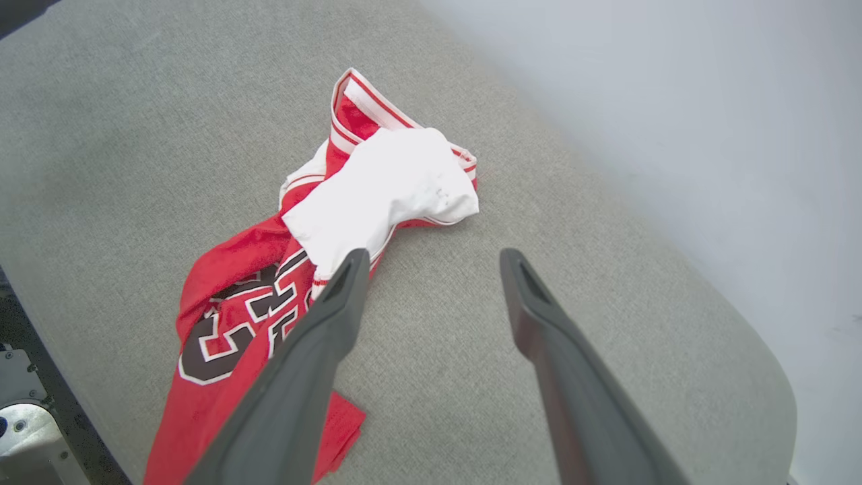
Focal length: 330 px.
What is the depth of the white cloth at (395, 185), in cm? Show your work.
Physical size ≈ 13.3 cm
Edges: (291, 233), (455, 158)
Size in pixels = √((455 - 291)² + (233 - 158)²) = 180 px
Depth = focal length × physical size / size in pixels = 330 × 13.3 / 180 = 24.4 cm
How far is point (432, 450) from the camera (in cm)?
23.9
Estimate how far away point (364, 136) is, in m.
0.277
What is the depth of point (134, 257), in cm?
24.7
